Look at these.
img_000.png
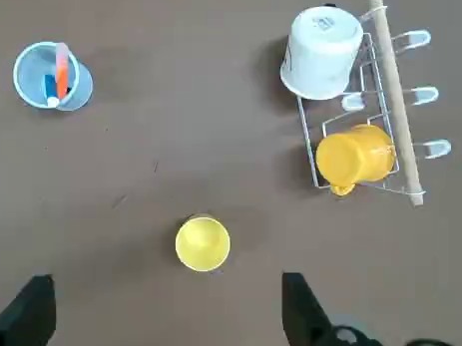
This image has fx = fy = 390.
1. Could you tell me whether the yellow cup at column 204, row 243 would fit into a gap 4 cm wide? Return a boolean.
False
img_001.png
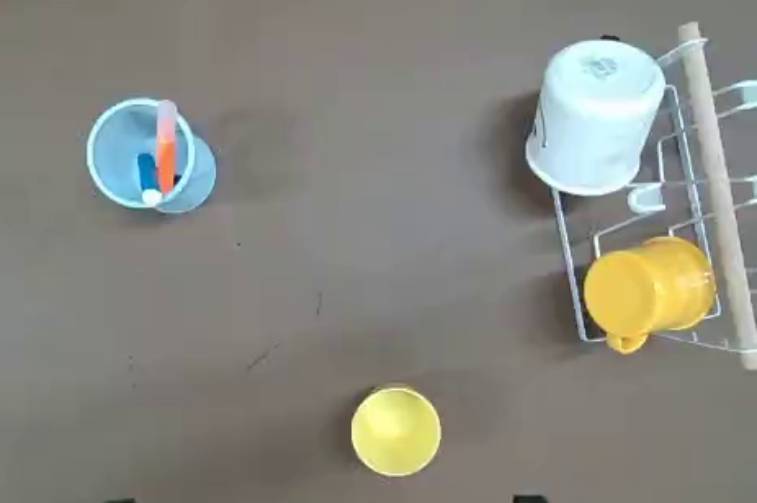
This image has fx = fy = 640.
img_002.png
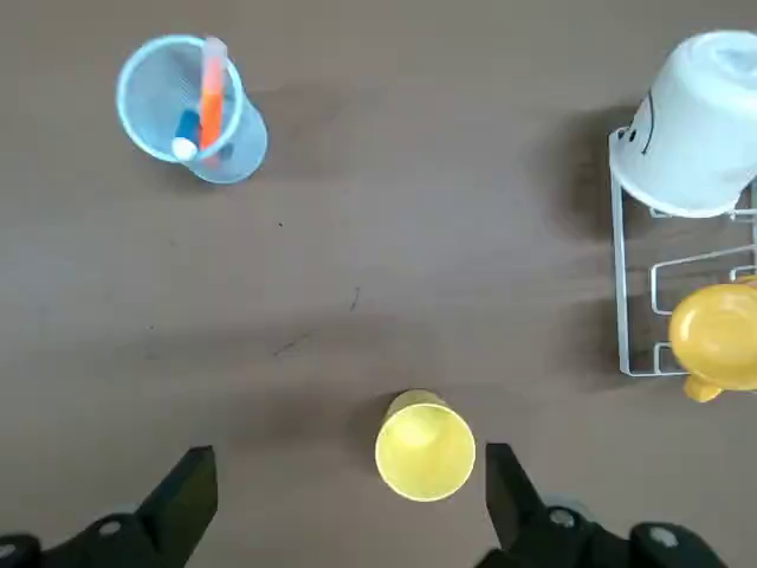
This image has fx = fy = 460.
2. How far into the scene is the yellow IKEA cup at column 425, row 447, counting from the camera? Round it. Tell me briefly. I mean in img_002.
Its depth is about 40 cm.
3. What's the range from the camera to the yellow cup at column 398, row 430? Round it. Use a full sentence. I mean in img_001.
The camera is 58 cm from the yellow cup at column 398, row 430.
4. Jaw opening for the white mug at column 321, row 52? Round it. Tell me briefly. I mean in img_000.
Best guess: 9 cm.
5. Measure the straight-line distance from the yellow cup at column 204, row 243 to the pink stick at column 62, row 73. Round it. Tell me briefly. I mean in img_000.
Just about 32 cm.
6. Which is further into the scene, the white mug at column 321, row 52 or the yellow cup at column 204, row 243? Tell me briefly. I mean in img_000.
The yellow cup lies farther out.
